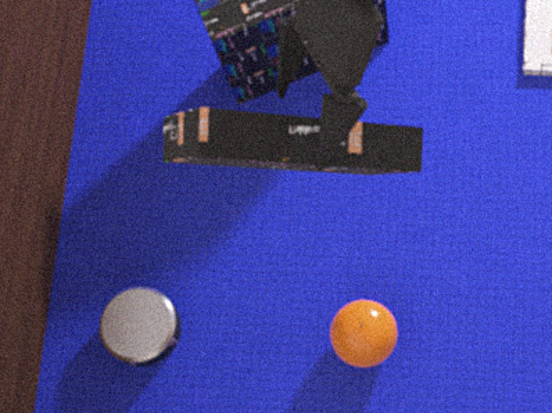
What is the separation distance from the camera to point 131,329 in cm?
111.5

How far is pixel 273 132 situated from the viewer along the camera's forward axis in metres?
0.793

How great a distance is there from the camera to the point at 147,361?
1.109 m

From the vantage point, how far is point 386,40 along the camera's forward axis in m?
1.223

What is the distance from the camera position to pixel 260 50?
113.8cm

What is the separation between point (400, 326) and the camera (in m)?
1.107

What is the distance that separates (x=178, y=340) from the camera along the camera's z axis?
113.3 cm
